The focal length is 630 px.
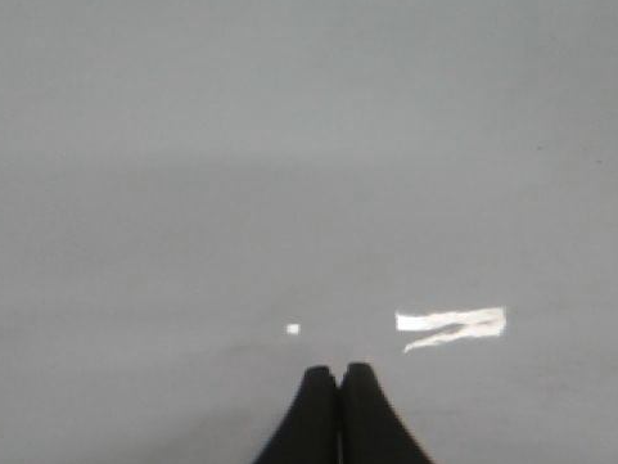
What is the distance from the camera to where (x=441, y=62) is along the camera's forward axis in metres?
0.149

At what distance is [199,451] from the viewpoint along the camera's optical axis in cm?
14.8

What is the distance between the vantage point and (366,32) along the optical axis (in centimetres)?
15.0

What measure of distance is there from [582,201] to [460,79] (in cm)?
4.0

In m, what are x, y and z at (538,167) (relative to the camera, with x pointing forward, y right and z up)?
(0.146, 0.054, 0.015)

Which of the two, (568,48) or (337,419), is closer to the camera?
(337,419)

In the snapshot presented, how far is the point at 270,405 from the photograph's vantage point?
0.148 m

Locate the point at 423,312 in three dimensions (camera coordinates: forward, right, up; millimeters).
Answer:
(146, 27, -19)

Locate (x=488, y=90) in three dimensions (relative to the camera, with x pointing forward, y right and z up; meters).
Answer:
(0.147, 0.042, 0.033)

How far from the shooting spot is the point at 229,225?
0.151 meters

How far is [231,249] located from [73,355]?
45 millimetres

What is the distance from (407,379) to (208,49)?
9.1 centimetres

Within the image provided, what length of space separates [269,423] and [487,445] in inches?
2.00

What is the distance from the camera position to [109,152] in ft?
0.505

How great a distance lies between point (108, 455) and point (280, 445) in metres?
0.081

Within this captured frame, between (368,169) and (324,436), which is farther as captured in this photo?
(368,169)

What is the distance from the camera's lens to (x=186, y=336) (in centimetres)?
15.0

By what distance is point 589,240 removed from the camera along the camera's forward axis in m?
0.144

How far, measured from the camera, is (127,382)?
0.494ft

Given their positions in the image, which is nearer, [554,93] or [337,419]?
[337,419]

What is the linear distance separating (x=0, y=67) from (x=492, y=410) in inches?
5.61
